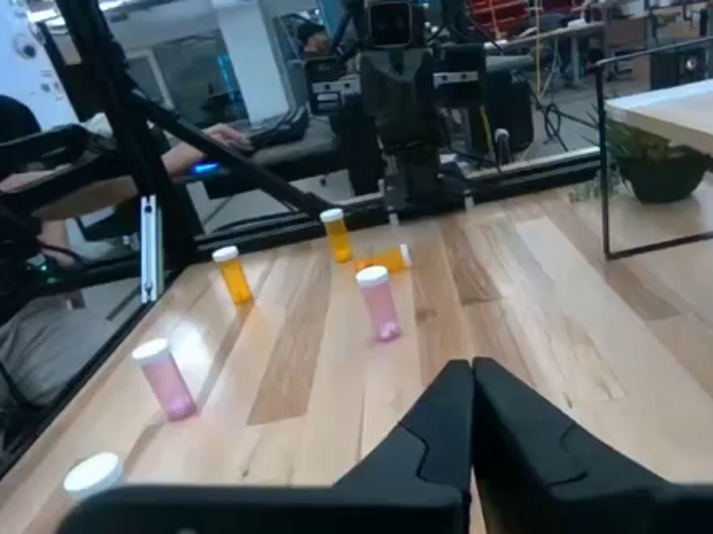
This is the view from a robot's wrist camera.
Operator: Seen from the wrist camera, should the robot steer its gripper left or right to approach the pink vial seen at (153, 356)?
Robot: Left
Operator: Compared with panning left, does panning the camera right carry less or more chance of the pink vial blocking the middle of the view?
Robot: Less
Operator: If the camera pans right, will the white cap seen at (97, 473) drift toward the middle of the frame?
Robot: No
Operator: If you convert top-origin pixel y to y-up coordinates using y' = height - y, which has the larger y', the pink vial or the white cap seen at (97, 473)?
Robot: The pink vial
